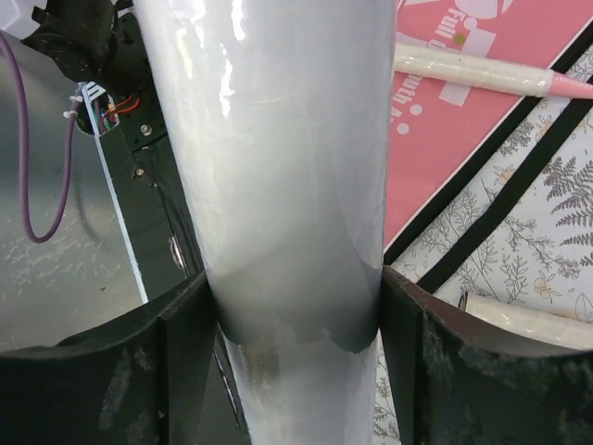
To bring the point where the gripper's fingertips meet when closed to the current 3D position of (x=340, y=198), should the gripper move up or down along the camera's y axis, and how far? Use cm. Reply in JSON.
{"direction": "up", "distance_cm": 2.6}

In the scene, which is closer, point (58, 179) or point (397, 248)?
point (397, 248)

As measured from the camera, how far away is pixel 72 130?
0.505 meters

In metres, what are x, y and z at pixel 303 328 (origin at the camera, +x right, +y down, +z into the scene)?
(0.001, 0.030, 0.107)

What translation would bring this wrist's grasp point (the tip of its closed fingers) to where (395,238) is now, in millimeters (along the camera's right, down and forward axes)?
(94, -8, 202)

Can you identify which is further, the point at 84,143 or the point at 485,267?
the point at 84,143

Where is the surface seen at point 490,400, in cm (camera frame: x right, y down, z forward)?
(3.1, 2.8, 5.8)

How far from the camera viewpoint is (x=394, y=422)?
34.6cm

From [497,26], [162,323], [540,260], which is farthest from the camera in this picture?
[497,26]

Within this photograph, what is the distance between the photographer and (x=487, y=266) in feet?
1.128

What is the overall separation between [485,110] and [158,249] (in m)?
0.390

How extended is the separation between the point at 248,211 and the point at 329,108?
1.23 inches

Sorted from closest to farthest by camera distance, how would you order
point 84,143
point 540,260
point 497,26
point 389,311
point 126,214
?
point 389,311, point 540,260, point 497,26, point 126,214, point 84,143

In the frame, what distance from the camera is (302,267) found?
0.318 ft

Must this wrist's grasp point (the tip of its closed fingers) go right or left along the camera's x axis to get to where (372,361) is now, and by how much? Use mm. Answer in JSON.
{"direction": "right", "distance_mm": 29}

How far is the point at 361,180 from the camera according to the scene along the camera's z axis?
3.64 inches

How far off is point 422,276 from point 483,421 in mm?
307

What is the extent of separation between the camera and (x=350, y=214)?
3.73 inches

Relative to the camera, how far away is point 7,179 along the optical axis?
1.728 feet

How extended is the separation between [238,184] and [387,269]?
0.070 metres

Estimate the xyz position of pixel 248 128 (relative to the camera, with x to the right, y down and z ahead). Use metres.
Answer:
(-0.011, -0.022, 0.080)

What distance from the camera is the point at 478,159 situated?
351mm

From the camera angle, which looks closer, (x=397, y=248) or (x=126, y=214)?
(x=397, y=248)

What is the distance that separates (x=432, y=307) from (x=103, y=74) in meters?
0.466

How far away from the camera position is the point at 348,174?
0.293 ft

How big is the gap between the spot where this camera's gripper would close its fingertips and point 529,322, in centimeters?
26.1

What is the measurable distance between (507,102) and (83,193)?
51.5cm
